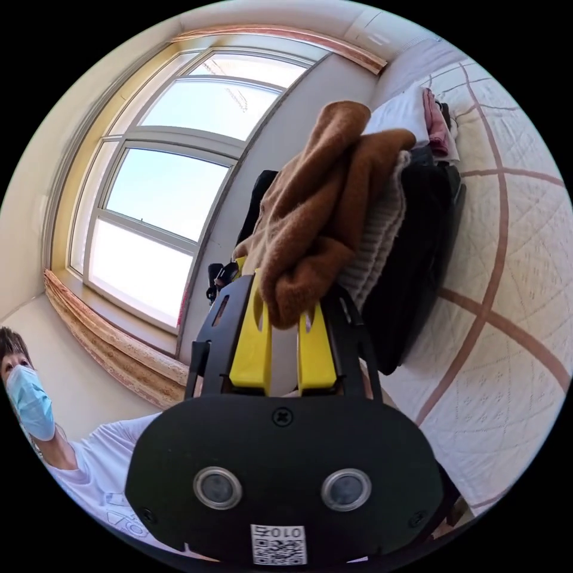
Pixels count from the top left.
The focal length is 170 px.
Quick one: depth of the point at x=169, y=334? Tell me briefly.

In camera coordinates, the point at x=169, y=334 has a depth of 106.9 centimetres.

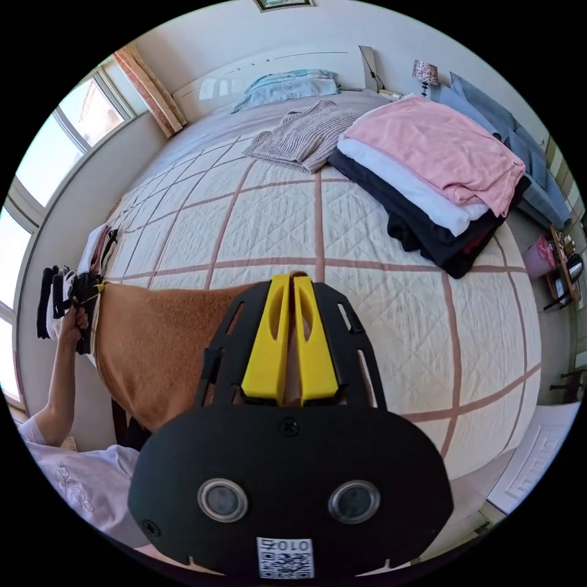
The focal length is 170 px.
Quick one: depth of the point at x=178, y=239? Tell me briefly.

In camera coordinates, the point at x=178, y=239 has a depth of 31.5 centimetres.

